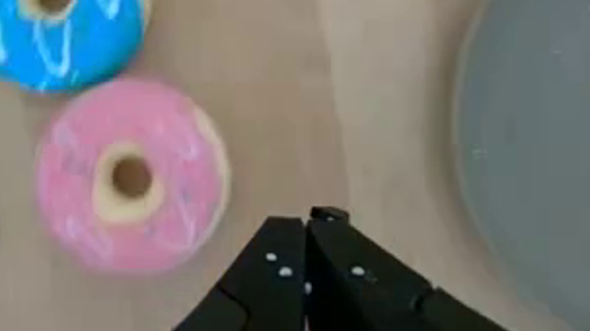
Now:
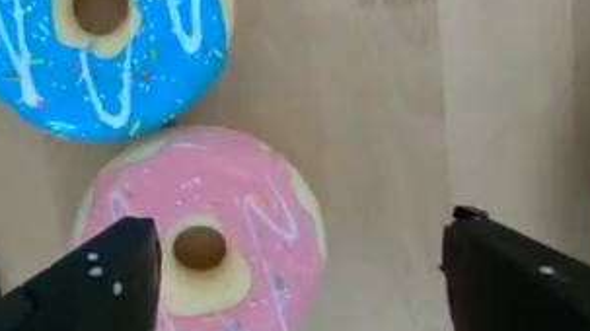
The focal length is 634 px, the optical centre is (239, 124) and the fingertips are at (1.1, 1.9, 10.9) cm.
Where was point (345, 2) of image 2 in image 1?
out of view
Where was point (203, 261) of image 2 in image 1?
[137, 188]
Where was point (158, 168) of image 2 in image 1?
[92, 107]
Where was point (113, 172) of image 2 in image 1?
[62, 114]
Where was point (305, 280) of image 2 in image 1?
[205, 191]
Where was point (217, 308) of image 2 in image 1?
[138, 218]
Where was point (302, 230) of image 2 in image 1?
[201, 151]
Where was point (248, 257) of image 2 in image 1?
[160, 176]
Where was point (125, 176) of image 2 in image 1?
[68, 114]
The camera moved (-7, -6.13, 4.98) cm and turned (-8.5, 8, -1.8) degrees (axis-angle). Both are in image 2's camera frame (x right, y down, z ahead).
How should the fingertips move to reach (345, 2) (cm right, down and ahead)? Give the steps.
Same point in image 1: out of view, so can't triangulate
Depth by eye ≈ 21.5 cm
Right of the camera = (x - centre x) · depth / focal length = (345 - 239) · 21.5 / 634 = 3.6 cm
Down from the camera = (y - centre y) · depth / focal length = (2 - 124) · 21.5 / 634 = -4.1 cm
Offset = (right, down, depth) - fingertips = (3.6, -4.1, 21.5) - (1.1, 1.9, 10.9) = (2.5, -6.0, 10.6) cm
If I closed now, would that point be between the fingertips? no
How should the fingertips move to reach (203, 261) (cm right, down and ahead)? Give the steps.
Same point in image 1: (137, 188)
Lens distortion: small
Corrected for the turn = (137, 188) rotated by (8.5, -8, 1.8) degrees = (43, 89)
Disparity in y = 89 - 261 = -172 px
Pixels from centre = 89 - 124 = -35 px
Depth = (focal length · move down - pixels from centre · move ahead) / disparity = (634 · (-6.13) - (-35) · 4.98) / (-172) = (-3886.42 - (-174.3)) / (-172) = -3712.12 / (-172) = 21.6 cm
Right of the camera = (x - centre x) · depth / focal length = (203 - 239) · 21.6 / 634 = -1.2 cm
Down from the camera = (y - centre y) · depth / focal length = (261 - 124) · 21.6 / 634 = 4.7 cm
Offset = (right, down, depth) - fingertips = (-1.2, 4.7, 21.6) - (1.1, 1.9, 10.9) = (-2.3, 2.8, 10.7) cm
If I closed now, would that point be between the fingertips? no
